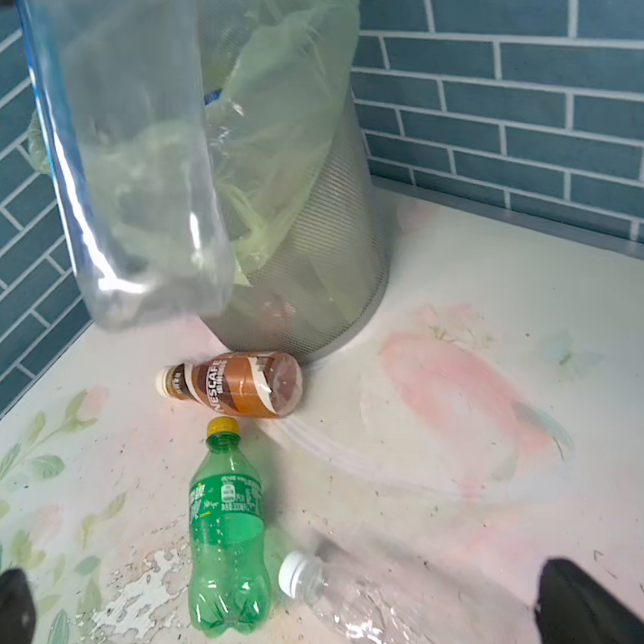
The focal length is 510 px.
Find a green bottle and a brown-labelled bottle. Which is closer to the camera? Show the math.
Green bottle: pixel (228, 530), depth ≈ 40.0 cm
Brown-labelled bottle: pixel (248, 385), depth ≈ 46.7 cm
Depths: 40.0 < 46.7
Closer: green bottle
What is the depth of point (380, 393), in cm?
48.3
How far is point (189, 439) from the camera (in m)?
0.532
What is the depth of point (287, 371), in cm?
48.4
